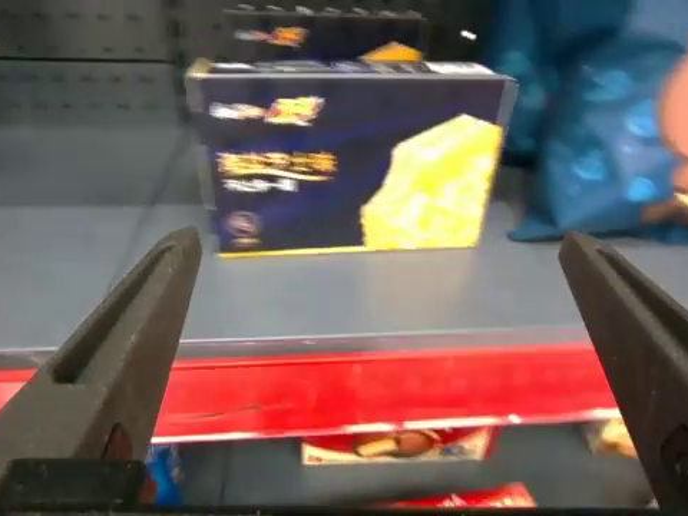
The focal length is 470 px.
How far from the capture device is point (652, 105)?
25.7cm

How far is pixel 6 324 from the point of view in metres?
0.225

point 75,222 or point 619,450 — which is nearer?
point 75,222

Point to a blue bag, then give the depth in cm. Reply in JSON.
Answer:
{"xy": [675, 122], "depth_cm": 25.5}

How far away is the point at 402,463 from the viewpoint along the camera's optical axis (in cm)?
60.3

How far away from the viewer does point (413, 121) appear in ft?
0.804

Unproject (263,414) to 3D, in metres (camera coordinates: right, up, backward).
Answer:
(-0.039, -0.075, -0.225)

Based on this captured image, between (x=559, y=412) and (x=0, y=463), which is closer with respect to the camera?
(x=0, y=463)

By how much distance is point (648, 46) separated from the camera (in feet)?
0.847

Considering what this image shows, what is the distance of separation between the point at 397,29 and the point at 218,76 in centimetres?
22.0

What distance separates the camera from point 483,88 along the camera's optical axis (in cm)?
23.8

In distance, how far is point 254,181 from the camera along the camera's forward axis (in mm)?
250

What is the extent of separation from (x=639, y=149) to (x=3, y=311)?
349 millimetres

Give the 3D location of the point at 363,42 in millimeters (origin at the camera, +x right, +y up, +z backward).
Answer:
(16, 178, -384)

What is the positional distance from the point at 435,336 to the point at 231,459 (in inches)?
18.25

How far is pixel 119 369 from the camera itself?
0.253ft

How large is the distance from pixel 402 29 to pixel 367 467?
50.4 cm

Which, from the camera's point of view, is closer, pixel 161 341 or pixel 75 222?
pixel 161 341
